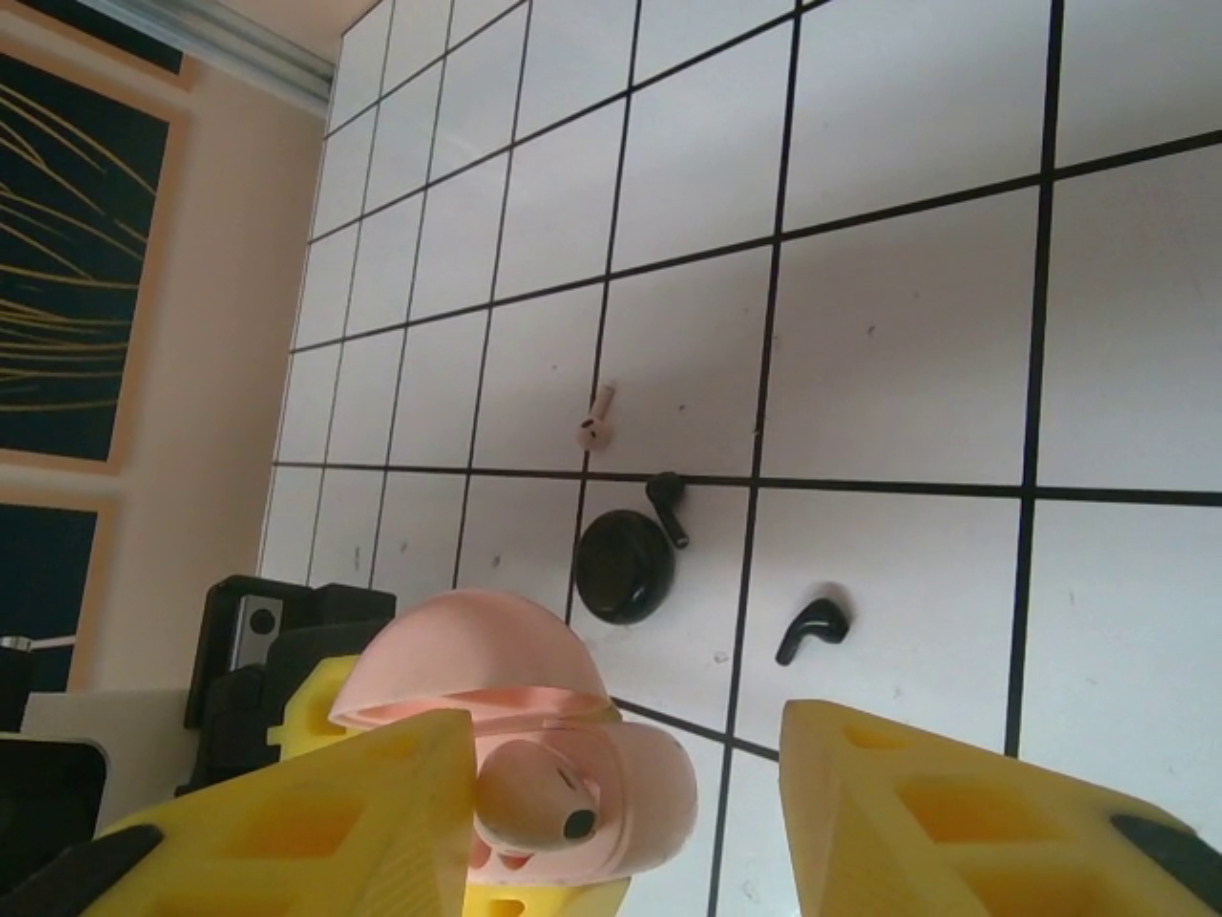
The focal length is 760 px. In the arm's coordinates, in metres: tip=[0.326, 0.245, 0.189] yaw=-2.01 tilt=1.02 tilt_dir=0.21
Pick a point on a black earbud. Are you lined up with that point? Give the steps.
Black earbud: pixel (816, 627)
Going straight down, the gripper lands at: (1063, 705)
Gap right in the picture ≈ -0.072 m
Gap up in the picture ≈ 0.026 m
Picture right, in the arm's axes = (cos(yaw), sin(yaw)) = (cos(-2.01), sin(-2.01)) = (-0.425, -0.905)
Picture up, in the arm's axes = (-sin(yaw), cos(yaw)) = (0.905, -0.425)
Move = gap right * picture right + gap up * picture up = -0.072 * (-0.425, -0.905) + 0.026 * (0.905, -0.425) = (0.054, 0.054) m
New position = tip + move = (0.326, 0.245) + (0.054, 0.054) = (0.380, 0.299) m
Distance to move = sqrt(0.054^2 + 0.054^2) = 0.076 m
Lined up (within 0.02 m)? 0.076 >= 0.02, so no
